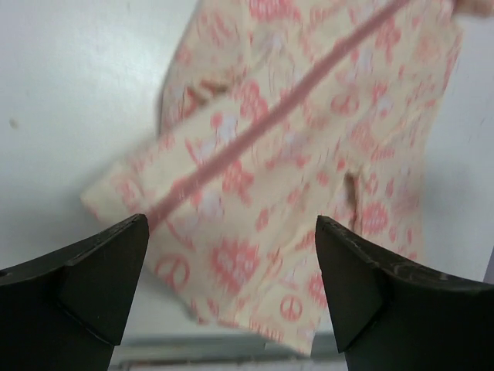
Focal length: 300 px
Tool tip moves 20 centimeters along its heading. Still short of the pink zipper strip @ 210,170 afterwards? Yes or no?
No.
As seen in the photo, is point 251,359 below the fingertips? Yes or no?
Yes.
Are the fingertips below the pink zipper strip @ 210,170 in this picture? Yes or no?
Yes.
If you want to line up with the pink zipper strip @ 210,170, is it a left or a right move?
Left.
